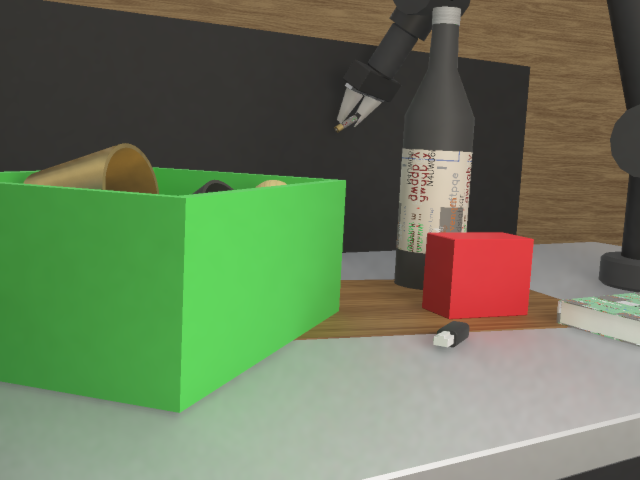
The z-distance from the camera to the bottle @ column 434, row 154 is 0.823 meters.
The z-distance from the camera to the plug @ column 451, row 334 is 0.611 meters.
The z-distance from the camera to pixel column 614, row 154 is 0.919 meters.
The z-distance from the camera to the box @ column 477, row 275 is 0.711 meters.
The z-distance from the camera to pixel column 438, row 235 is 0.721 meters.
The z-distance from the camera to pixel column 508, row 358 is 0.588 meters.
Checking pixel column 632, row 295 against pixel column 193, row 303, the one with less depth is pixel column 193, row 303.
